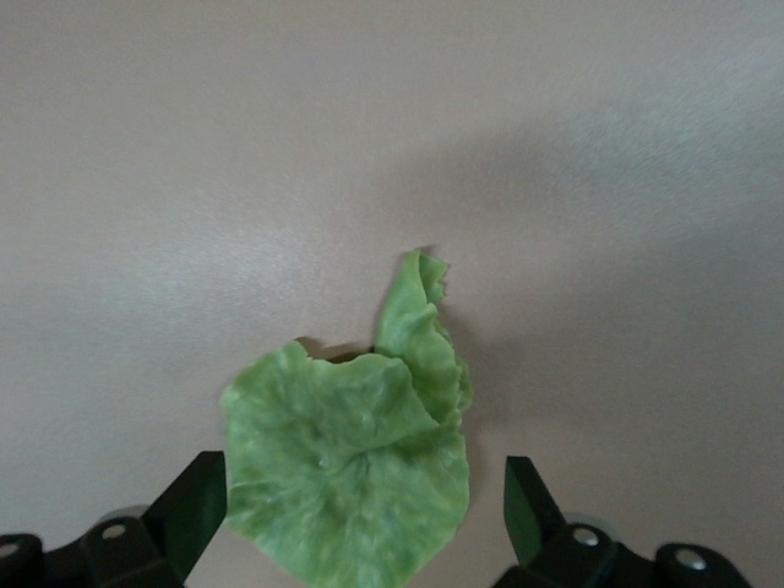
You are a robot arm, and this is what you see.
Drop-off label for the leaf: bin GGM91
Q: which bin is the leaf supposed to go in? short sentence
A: The leaf goes in bin GGM91.
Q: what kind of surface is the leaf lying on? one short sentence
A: It's on a plain, smooth, greyish-beige surface.
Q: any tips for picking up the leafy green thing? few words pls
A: Grip lightly, it tears easily
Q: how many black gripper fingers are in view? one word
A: Two
Q: Looking at the image, how far left or right of the fingertips is the ruffled green leaf @ column 357, row 455? Answer in a sentence.
A: With respect to the gripper tips, the lateral displacement of the ruffled green leaf @ column 357, row 455 is 0.6 cm to the left.
